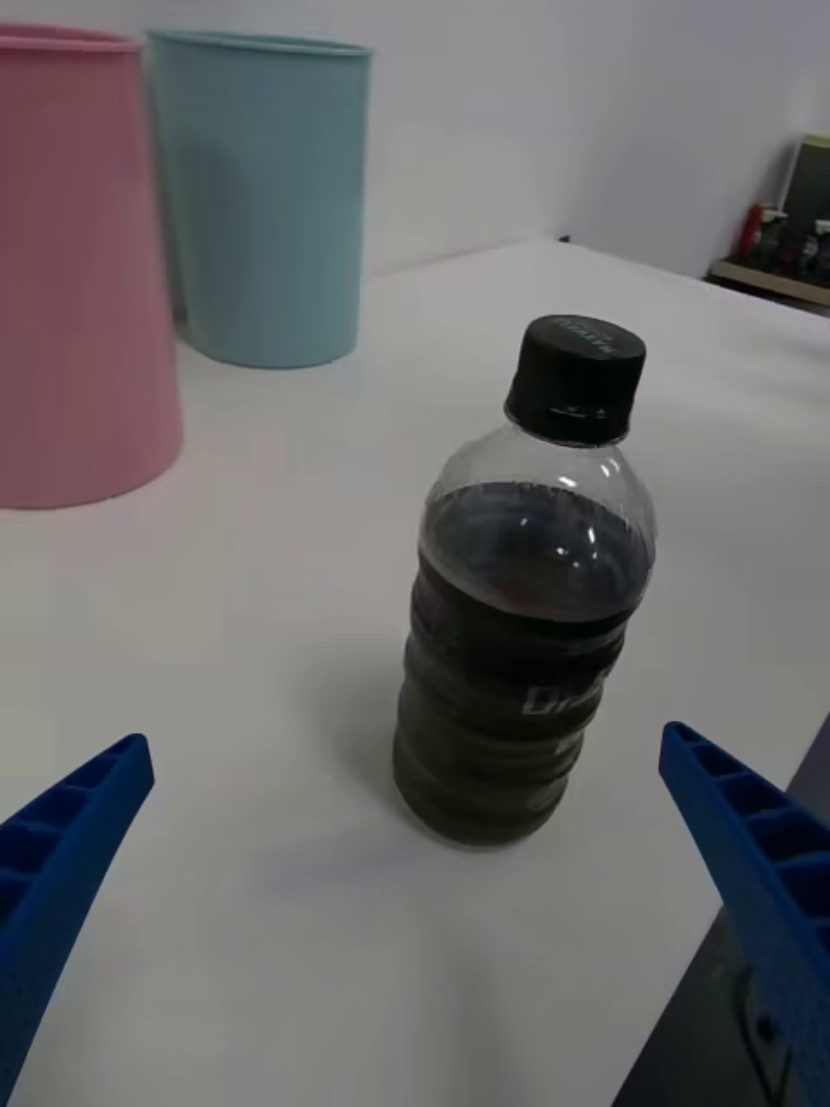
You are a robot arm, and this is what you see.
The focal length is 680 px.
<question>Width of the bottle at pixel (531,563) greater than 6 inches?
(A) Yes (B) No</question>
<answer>B</answer>
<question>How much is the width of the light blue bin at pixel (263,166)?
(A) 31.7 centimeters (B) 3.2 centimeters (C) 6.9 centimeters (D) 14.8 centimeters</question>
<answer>D</answer>
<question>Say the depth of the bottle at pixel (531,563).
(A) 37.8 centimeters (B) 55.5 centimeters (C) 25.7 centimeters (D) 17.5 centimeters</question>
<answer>D</answer>
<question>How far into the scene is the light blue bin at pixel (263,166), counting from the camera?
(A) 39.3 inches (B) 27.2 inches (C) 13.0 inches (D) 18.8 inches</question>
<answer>D</answer>
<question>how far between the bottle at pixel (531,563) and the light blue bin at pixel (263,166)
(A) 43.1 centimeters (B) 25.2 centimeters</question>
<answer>A</answer>
